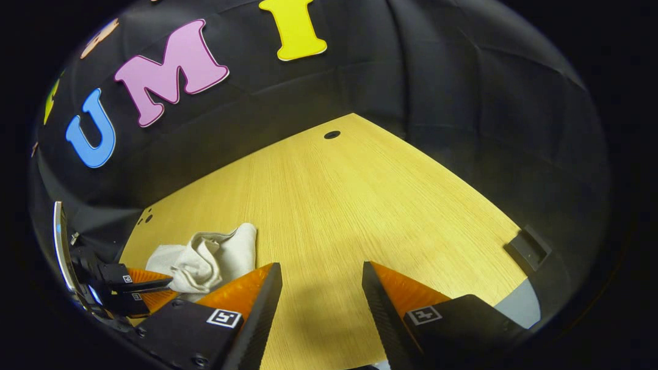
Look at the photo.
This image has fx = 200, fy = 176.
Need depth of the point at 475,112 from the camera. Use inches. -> Around 16.9 in
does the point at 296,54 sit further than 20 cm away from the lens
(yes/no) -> Yes
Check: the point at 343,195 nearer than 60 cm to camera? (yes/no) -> Yes
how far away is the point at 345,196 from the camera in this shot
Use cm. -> Around 37.9 cm
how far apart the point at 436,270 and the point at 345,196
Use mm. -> Around 229 mm
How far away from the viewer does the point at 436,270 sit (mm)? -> Around 202 mm
